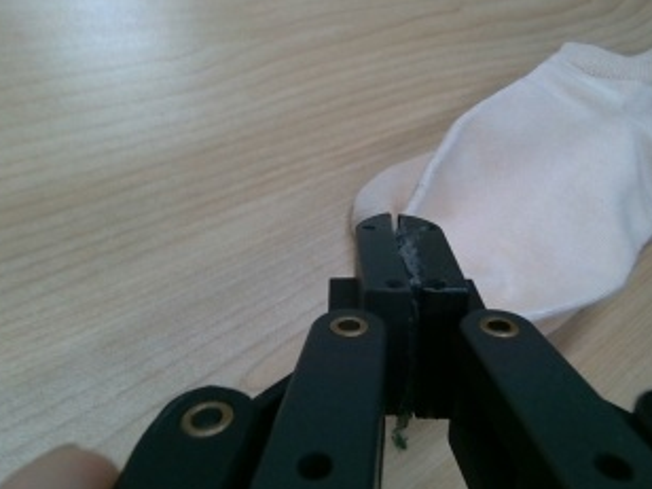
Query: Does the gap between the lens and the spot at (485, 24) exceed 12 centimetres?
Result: yes
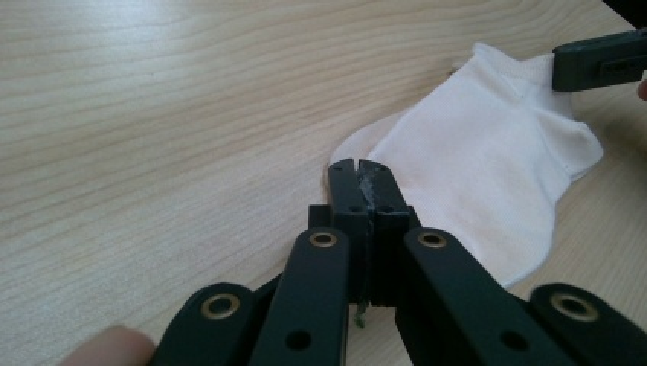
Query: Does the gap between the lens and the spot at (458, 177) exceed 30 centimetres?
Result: no
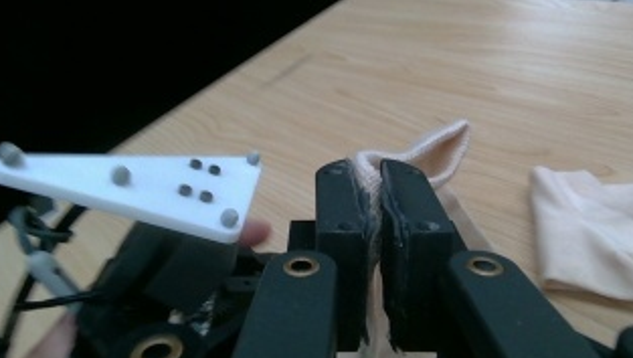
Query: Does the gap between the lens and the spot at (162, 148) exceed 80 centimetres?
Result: no
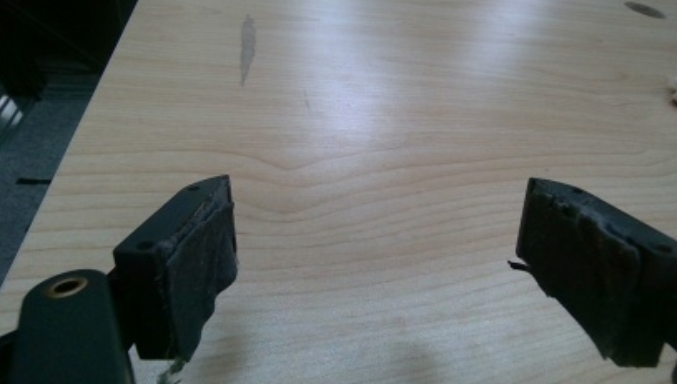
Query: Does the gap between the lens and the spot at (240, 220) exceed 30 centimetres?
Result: no
